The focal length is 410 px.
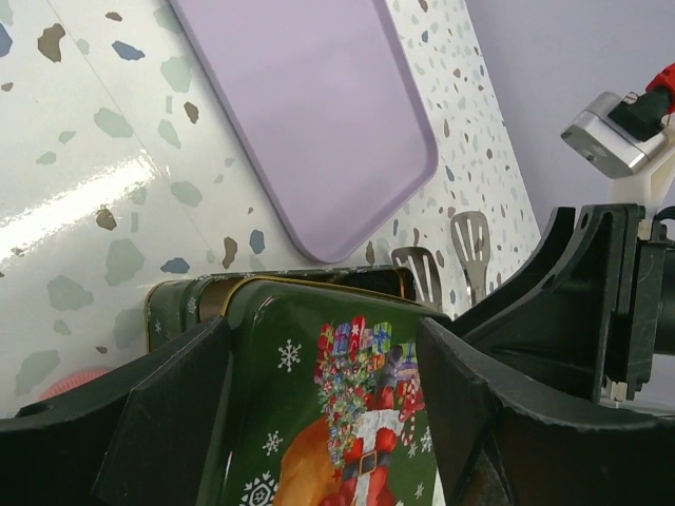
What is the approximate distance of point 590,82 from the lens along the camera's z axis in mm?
550

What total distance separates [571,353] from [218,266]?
196 millimetres

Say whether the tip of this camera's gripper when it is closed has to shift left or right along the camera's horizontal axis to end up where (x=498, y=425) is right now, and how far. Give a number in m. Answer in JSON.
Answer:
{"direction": "right", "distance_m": 0.036}

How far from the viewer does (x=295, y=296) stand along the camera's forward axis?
161 mm

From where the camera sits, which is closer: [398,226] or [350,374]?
[350,374]

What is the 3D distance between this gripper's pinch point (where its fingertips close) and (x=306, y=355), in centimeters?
2.4

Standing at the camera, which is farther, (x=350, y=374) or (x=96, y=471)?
(x=350, y=374)

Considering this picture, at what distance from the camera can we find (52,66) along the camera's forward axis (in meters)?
0.192

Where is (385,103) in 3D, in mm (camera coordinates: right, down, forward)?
(38, -142, 381)

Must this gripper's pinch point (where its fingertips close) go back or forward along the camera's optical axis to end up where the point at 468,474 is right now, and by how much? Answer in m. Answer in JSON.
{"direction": "back", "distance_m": 0.059}

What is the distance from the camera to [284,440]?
160 millimetres

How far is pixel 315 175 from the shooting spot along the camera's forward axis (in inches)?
12.13

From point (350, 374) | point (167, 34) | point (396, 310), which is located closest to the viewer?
point (350, 374)

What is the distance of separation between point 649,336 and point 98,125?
28.5 cm

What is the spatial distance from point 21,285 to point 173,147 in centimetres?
10.2

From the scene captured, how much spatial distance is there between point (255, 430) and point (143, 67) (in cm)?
19.9

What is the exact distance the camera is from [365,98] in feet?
1.178

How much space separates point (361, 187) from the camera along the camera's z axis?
0.344 metres

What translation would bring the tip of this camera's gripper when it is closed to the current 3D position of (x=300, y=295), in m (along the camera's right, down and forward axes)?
(-0.009, -0.009, 0.015)

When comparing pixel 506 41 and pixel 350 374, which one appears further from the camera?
pixel 506 41

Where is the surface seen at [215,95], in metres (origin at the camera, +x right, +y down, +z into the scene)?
(-0.080, -0.100, 0.255)

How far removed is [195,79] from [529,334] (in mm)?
238

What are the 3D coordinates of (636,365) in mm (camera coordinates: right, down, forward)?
(136, 51, 190)

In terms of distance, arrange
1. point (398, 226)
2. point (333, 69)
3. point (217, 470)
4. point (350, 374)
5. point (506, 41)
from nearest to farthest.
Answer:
point (217, 470)
point (350, 374)
point (333, 69)
point (398, 226)
point (506, 41)

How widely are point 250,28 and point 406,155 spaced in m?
0.182

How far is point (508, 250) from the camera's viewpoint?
569 millimetres

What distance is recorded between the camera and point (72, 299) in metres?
0.189
